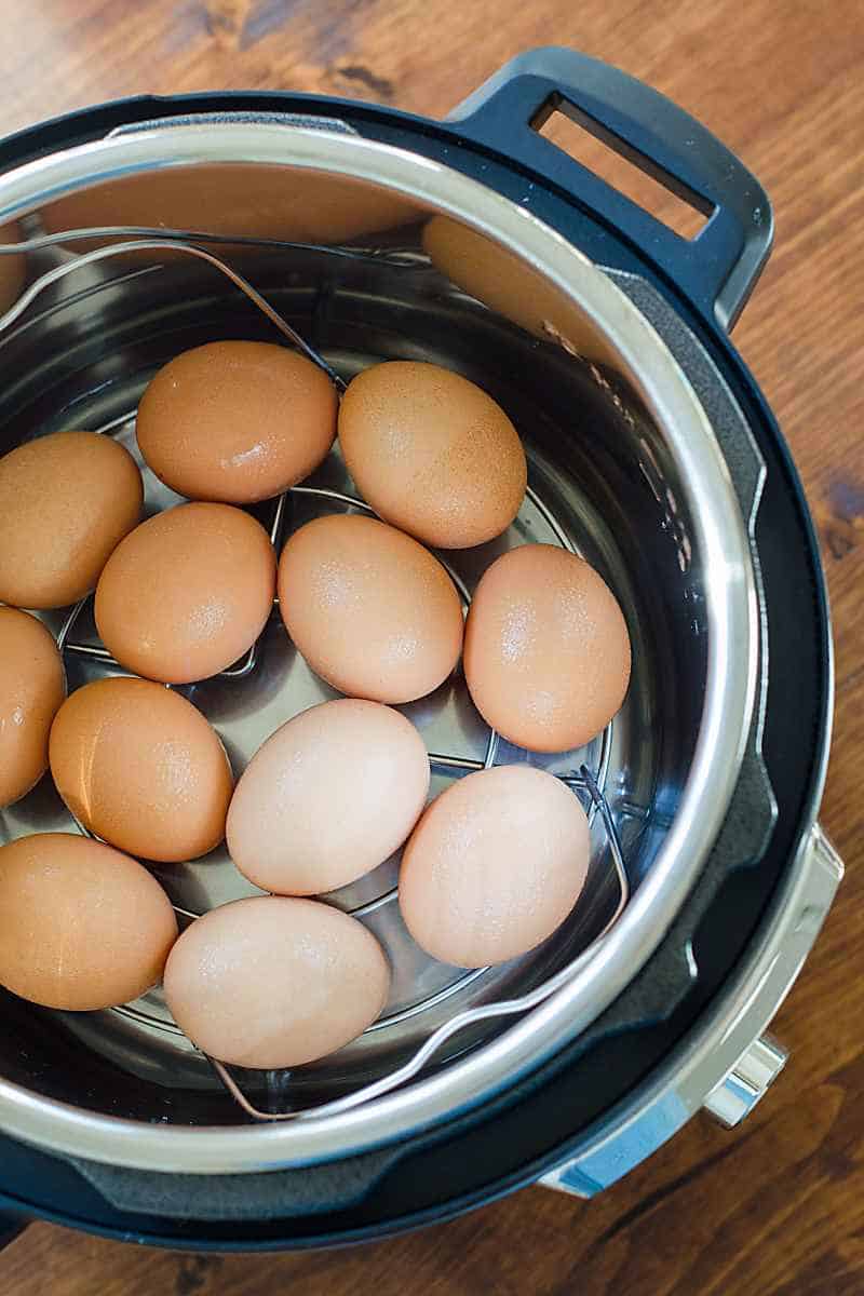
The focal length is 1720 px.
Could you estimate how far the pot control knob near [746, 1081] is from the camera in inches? 17.6 inches
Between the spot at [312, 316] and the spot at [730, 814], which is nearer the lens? the spot at [730, 814]
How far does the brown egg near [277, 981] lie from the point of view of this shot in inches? 18.0 inches
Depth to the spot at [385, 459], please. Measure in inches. 18.8 inches
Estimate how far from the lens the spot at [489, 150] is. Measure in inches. 17.4 inches
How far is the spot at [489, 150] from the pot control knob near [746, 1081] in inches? 9.9 inches
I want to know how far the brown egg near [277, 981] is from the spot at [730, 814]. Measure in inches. 5.2 inches
